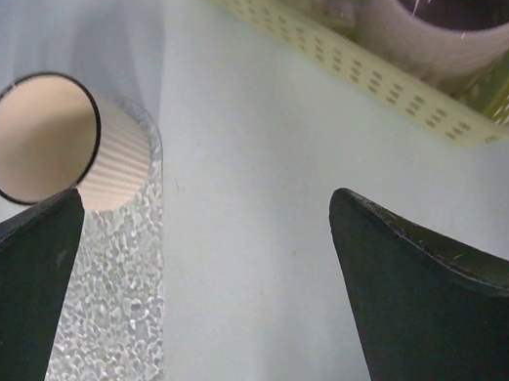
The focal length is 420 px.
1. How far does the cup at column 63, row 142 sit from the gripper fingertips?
21.2 centimetres
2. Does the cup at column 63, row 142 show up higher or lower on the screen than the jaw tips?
higher
